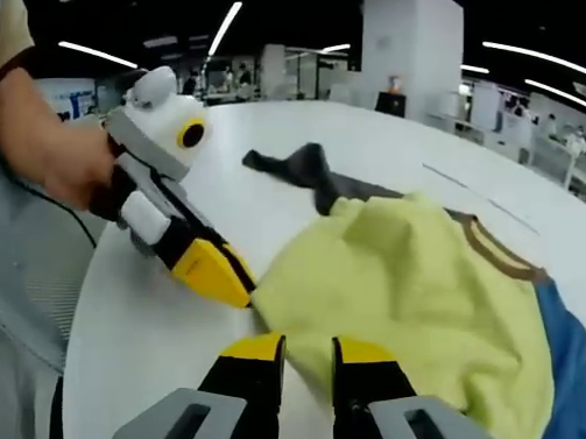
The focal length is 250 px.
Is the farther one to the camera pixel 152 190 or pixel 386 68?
pixel 386 68

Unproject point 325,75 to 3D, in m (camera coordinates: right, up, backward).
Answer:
(0.720, 3.295, -4.922)

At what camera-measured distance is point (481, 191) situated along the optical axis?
1.155 ft

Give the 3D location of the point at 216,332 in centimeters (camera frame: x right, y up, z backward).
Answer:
(-4.9, -7.2, -14.1)

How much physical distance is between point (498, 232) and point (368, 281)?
23.0 cm

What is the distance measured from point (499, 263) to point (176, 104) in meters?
0.325

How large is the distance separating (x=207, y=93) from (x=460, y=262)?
584.5 cm

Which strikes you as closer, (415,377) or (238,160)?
(415,377)

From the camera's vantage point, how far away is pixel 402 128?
32.44 inches

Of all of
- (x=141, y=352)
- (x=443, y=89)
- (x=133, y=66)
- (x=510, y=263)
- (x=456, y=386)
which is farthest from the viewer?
(x=133, y=66)

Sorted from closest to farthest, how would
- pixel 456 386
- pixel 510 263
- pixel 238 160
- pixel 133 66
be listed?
pixel 456 386 → pixel 510 263 → pixel 238 160 → pixel 133 66

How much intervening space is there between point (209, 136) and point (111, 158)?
8.6 centimetres

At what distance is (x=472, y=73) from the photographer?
3.827m

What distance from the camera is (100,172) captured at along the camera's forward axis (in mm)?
136

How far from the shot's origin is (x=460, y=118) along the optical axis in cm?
196.6

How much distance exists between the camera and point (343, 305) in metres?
0.159

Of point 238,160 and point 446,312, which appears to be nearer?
point 446,312

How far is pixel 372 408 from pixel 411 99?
9.853ft

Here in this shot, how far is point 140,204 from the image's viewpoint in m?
0.124

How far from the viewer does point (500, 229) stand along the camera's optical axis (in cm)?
24.6

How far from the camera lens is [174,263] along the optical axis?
13.0 cm

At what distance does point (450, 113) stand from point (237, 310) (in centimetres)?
275.1

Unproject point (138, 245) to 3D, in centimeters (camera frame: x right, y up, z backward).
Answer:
(-11.0, -1.8, -15.1)
